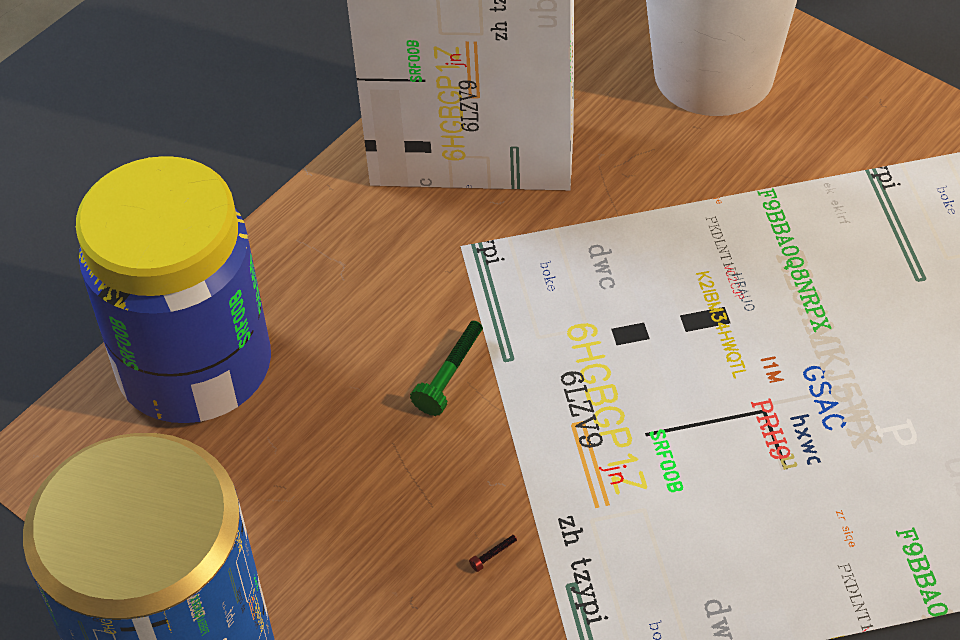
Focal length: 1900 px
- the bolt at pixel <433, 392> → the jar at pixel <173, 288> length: 11.4 cm
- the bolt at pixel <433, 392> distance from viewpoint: 73.2 cm
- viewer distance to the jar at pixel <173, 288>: 67.7 cm
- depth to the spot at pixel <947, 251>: 78.3 cm
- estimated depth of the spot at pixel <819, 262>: 78.2 cm
